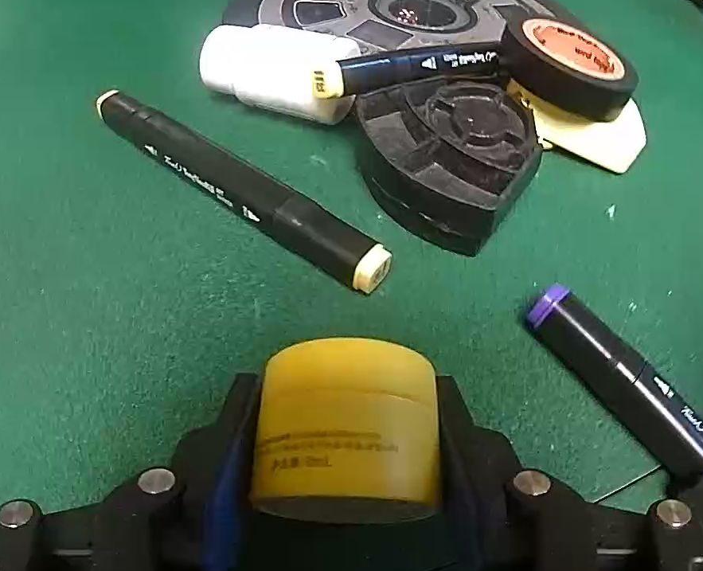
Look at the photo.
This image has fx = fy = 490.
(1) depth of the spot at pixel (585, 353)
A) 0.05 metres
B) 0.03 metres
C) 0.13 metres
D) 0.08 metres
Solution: C
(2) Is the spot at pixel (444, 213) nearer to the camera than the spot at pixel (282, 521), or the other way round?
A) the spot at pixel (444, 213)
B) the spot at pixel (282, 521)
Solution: B
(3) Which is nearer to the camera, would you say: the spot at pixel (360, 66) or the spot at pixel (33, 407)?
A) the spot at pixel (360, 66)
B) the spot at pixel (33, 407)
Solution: B
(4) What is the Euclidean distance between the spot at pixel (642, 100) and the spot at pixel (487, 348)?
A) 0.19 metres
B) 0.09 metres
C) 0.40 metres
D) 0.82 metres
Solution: A
